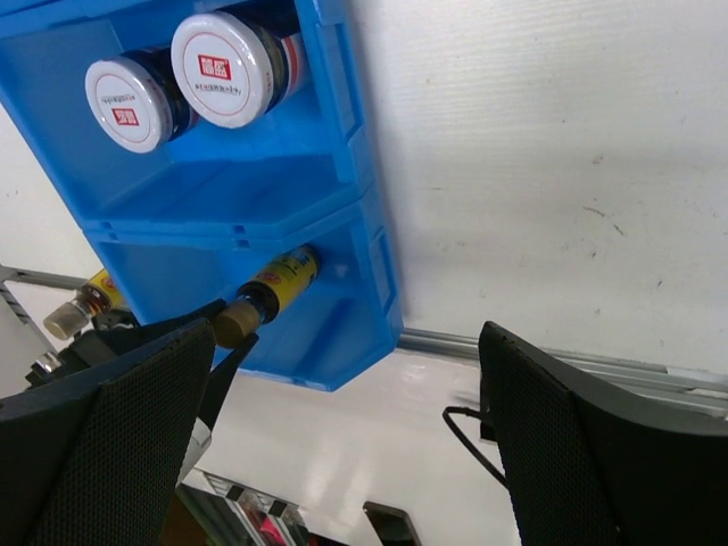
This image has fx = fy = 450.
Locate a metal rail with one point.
<614, 370>
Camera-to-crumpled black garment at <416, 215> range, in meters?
not found
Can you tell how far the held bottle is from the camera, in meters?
0.346
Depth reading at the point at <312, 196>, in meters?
0.307
